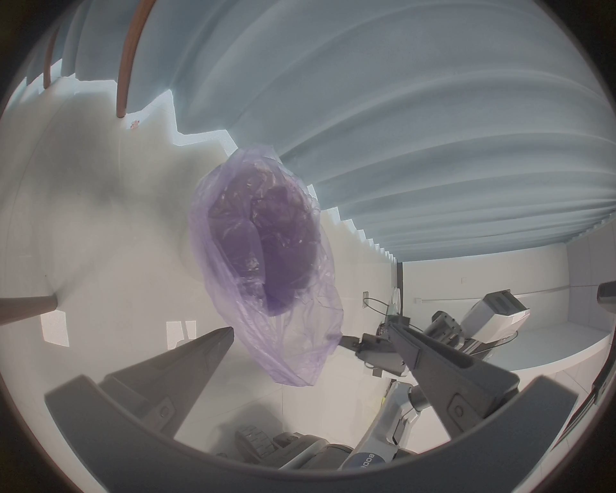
How far does point (158, 190) sit from point (376, 170)? [mm]
=> 619
Is point (437, 234) less than 400 mm away from where the picture was taken? Reply YES or NO.
=> NO
What's the camera depth reading for point (158, 190)? [mm]
=> 286
Who's closer to the camera, point (376, 170) or point (440, 269)?
=> point (376, 170)
Which one is closer to the lens, point (319, 156) or point (230, 107), in this image?
=> point (230, 107)
3800 mm: is point (448, 252) farther than that from the camera? Reply YES or NO.
=> NO
How far apart are point (230, 107) and point (319, 156) in real space, point to point? [mm]
=> 269
How far is it from point (440, 269) over to point (448, 252)? [mm]
=> 483
